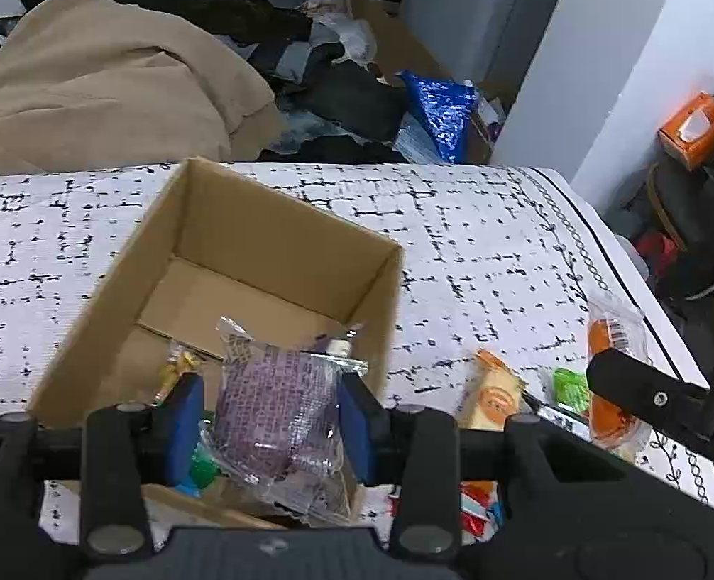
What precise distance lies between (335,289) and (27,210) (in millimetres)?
262

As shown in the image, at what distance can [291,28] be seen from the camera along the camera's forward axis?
1.316m

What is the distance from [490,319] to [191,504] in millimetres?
304

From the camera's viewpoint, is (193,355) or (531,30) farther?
(531,30)

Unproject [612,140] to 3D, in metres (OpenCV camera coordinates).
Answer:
(0.478, -0.258, 0.858)

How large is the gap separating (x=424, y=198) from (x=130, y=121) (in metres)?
0.340

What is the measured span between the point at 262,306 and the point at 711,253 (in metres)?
0.728

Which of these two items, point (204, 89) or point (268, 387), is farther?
point (204, 89)

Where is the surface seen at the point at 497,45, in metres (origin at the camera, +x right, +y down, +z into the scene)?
(0.391, -0.629, 1.251)

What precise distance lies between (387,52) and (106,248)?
1.453 metres

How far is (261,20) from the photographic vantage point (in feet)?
4.173

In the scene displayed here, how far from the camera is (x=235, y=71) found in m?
0.809

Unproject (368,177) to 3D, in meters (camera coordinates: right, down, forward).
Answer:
(0.012, -0.107, 0.498)

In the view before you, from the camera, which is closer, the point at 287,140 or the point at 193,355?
the point at 193,355

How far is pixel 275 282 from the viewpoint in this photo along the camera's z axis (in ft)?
1.216

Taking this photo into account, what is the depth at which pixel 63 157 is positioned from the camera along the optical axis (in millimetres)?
494

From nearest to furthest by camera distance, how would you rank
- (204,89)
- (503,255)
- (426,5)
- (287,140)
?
1. (503,255)
2. (204,89)
3. (287,140)
4. (426,5)

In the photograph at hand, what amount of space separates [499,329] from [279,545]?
0.393 meters

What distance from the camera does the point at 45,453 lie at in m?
0.079

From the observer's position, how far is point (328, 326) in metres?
0.382

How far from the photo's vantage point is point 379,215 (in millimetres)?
476

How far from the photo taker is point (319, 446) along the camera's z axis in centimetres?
13.3

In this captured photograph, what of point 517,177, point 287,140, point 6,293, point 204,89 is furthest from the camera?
point 287,140
